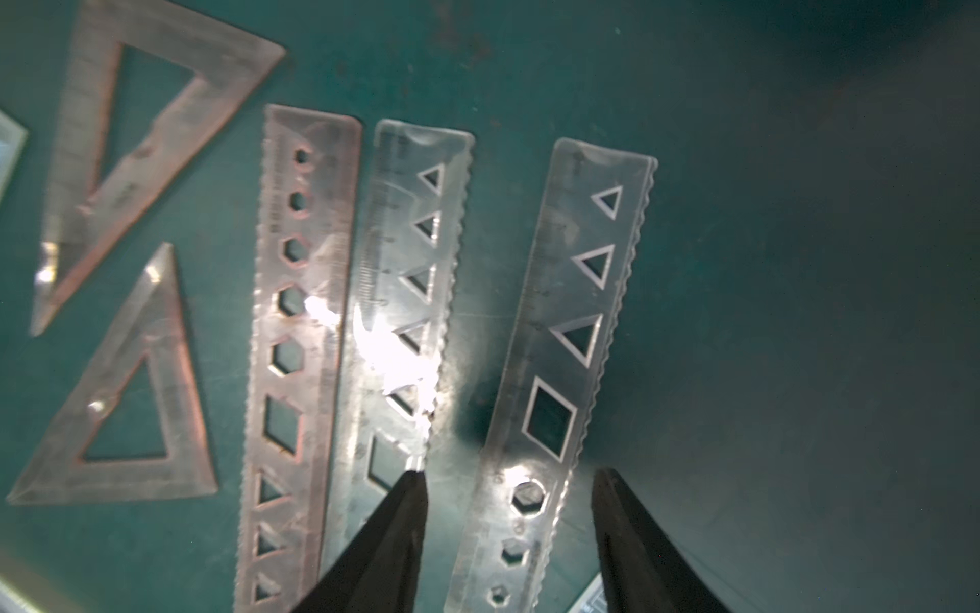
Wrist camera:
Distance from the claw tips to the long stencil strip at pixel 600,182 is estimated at four inches.
